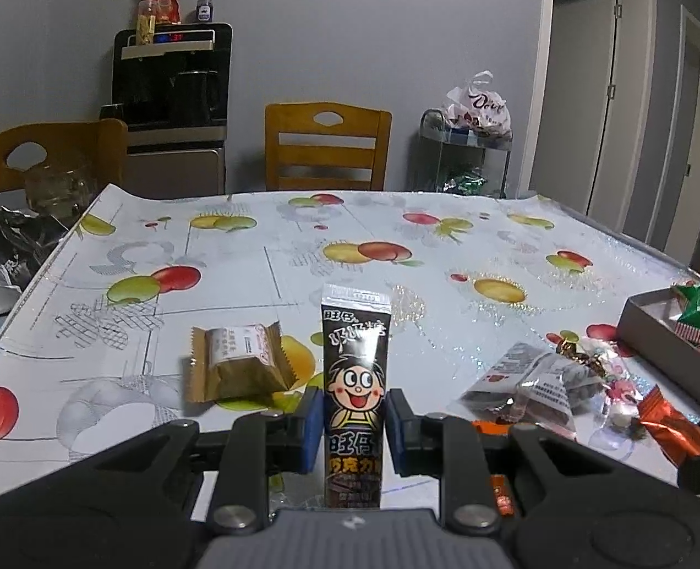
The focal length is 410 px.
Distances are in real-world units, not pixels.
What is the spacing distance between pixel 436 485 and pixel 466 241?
38.9cm

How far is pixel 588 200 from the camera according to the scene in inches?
88.82

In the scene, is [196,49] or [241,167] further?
[241,167]

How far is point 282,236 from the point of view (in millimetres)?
476

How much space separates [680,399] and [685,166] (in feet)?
11.438

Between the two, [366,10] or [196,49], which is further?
[366,10]

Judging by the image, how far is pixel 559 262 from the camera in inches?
19.09

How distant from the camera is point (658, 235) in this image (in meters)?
2.499

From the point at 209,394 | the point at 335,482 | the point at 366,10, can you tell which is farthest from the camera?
the point at 366,10

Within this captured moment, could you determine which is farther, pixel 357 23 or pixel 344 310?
pixel 357 23

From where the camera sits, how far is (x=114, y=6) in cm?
100.9

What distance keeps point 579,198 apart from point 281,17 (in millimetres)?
2085

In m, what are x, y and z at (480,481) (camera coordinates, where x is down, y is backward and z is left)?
(0.038, -0.069, -0.025)

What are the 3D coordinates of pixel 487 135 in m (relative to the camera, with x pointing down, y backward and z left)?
(-0.539, -1.353, -0.492)

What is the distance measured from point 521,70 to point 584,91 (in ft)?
3.265

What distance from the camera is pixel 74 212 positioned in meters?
0.429

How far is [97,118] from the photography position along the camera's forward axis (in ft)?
3.803

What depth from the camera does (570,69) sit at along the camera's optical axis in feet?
7.029

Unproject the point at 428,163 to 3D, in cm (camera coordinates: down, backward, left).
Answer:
(-47.0, -151.9, -30.4)

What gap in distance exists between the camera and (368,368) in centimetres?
13.2

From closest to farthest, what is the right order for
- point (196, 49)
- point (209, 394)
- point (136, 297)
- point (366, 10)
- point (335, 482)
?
point (335, 482)
point (209, 394)
point (136, 297)
point (196, 49)
point (366, 10)

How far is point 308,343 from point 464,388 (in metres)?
0.112

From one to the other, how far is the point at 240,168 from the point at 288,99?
11.85 inches
